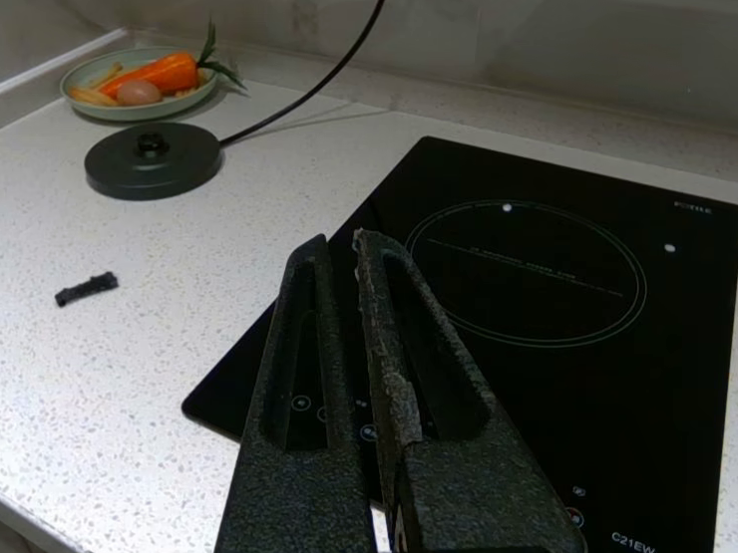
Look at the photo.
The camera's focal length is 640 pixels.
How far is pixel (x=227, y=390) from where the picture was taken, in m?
approx. 0.425 m

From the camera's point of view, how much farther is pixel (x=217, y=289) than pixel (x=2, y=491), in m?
approx. 0.144 m

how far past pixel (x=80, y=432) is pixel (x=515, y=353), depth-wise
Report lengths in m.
approx. 0.063 m

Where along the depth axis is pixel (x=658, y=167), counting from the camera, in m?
approx. 0.659 m

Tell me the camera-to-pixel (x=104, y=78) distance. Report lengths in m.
approx. 0.783 m

